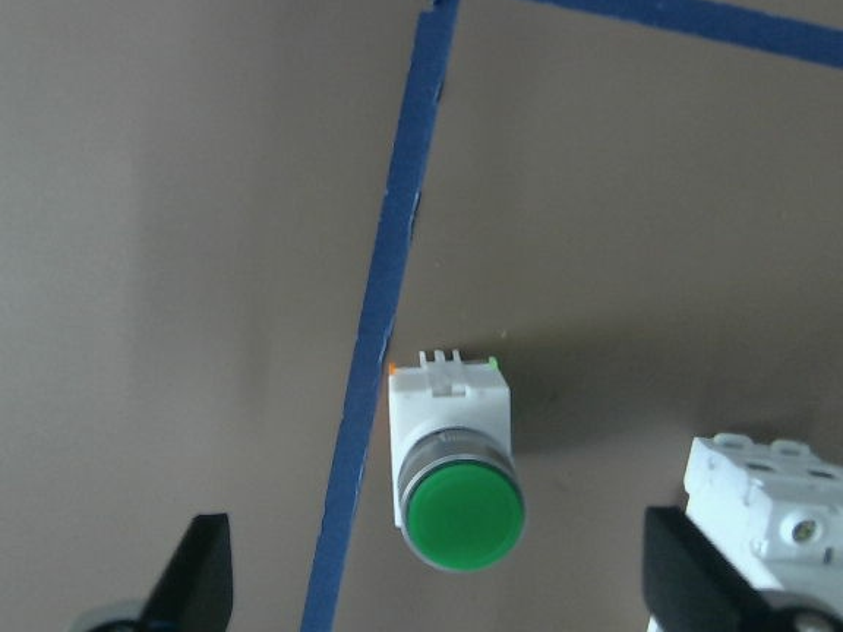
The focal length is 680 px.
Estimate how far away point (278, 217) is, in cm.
19.2
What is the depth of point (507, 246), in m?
0.193
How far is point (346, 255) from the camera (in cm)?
19.4
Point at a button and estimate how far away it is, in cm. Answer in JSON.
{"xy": [454, 458], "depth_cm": 14.2}
